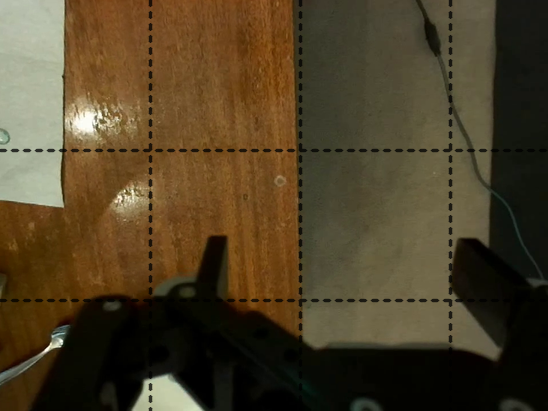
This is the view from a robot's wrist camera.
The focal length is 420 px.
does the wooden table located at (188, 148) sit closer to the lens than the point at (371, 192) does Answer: yes
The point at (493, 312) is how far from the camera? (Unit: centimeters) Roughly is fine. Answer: 14
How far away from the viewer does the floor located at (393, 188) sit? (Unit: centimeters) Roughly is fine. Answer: 134
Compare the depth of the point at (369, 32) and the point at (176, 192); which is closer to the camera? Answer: point at (176, 192)
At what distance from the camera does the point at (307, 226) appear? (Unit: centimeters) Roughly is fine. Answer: 138
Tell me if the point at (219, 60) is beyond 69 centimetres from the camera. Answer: no
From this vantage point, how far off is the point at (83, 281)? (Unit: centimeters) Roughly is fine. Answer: 56
